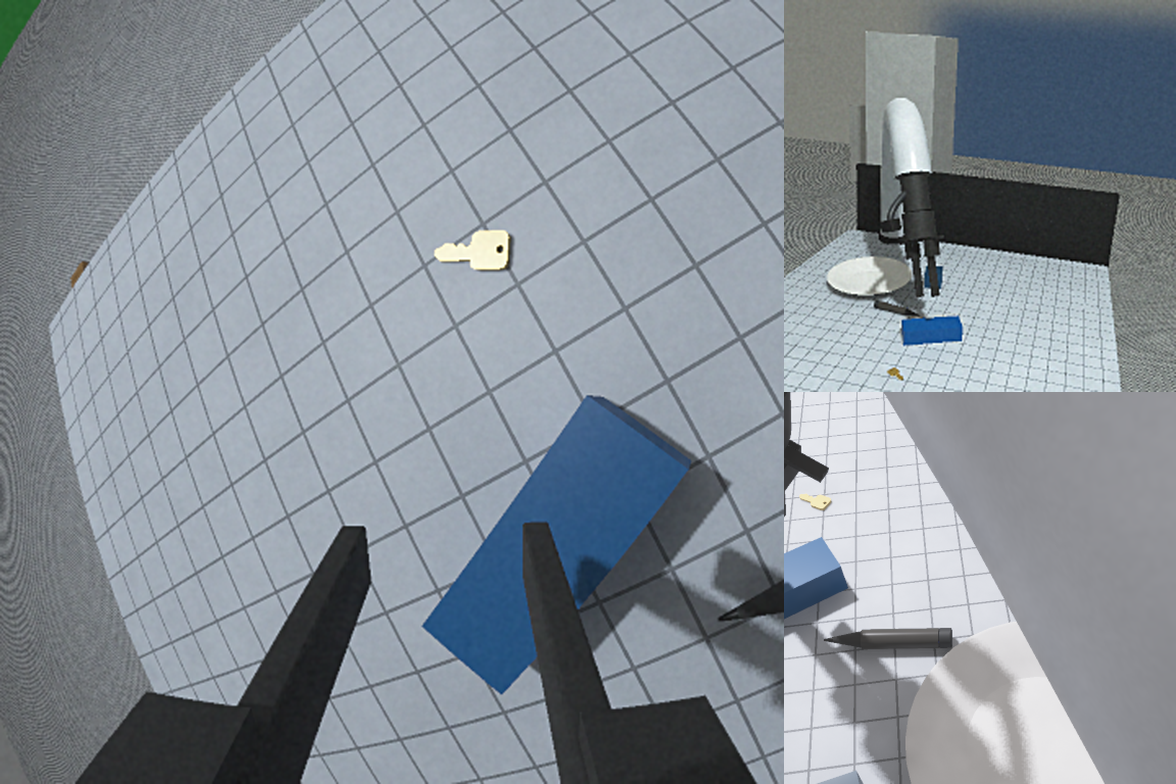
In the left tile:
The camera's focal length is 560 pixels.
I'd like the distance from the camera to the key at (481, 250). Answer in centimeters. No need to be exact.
25 centimeters or so.
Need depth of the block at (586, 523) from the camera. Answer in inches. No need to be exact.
8 inches.
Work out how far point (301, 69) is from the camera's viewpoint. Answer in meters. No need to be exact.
0.33 meters from the camera.
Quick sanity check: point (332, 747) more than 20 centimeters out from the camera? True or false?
True.
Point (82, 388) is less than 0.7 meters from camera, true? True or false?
True.
